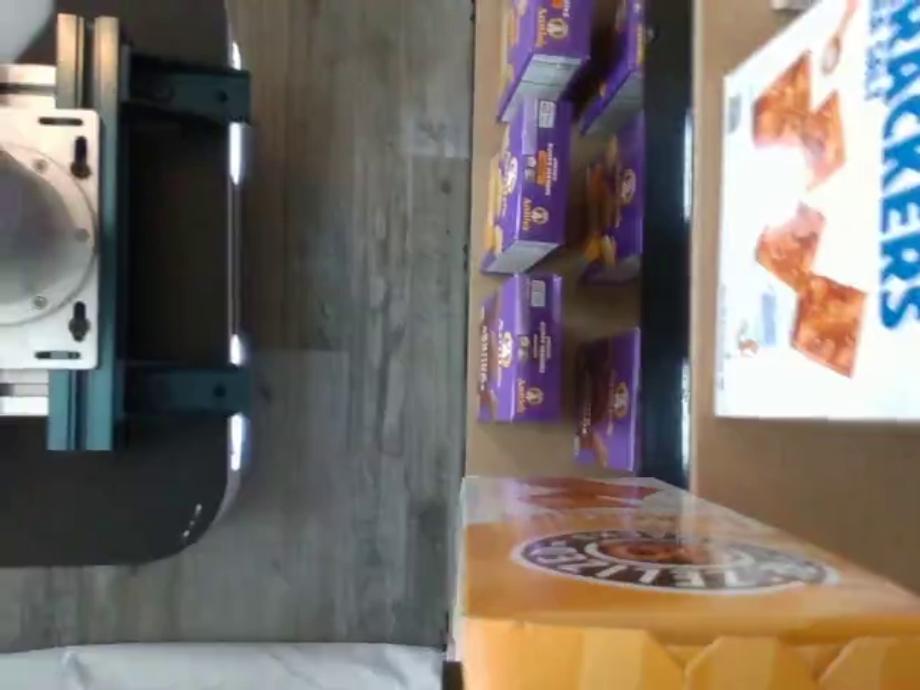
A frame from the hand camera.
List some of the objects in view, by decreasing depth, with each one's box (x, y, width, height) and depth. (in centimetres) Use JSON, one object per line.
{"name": "purple box", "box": [584, 111, 61, 172], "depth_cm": 91.3}
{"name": "purple box", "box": [581, 0, 64, 135], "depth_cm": 90.9}
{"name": "purple box", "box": [575, 329, 66, 144], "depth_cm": 90.4}
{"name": "purple box", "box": [497, 0, 97, 122], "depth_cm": 82.5}
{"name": "purple box", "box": [482, 99, 90, 174], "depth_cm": 81.3}
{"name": "purple box", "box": [477, 275, 85, 148], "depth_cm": 80.6}

